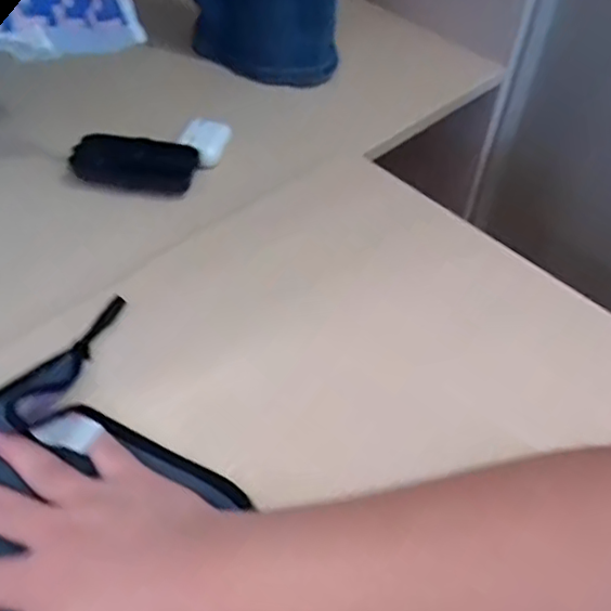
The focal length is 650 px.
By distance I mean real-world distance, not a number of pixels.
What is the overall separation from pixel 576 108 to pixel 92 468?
987 mm

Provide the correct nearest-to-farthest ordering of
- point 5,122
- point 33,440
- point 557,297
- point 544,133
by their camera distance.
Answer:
point 33,440
point 557,297
point 5,122
point 544,133

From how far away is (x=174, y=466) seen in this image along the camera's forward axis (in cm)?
38.8

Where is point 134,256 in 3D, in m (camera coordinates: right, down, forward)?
(-0.143, -0.041, 0.542)

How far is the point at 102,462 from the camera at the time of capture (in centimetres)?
37.5

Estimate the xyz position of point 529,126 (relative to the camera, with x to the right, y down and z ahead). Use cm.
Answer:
(40.0, -32.0, 115.9)

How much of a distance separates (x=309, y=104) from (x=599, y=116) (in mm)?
584

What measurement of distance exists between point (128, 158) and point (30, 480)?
318mm

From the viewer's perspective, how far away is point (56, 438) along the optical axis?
1.258ft

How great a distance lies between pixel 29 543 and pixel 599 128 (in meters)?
1.052

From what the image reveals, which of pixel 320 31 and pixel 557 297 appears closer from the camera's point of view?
pixel 557 297

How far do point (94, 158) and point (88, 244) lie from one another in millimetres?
87

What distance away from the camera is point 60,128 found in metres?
0.652

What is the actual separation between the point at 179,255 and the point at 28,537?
0.249 m

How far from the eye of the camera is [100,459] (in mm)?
376

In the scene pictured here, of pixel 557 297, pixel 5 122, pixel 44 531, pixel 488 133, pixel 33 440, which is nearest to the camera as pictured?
pixel 44 531

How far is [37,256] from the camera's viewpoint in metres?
0.558

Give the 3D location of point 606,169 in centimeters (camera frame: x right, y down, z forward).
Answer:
(52.5, -23.8, 113.4)

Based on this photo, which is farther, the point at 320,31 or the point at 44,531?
the point at 320,31

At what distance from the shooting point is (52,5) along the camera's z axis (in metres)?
0.491

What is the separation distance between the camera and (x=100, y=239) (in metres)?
0.553

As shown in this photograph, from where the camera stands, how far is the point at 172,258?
52.2cm

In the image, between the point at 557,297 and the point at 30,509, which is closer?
the point at 30,509
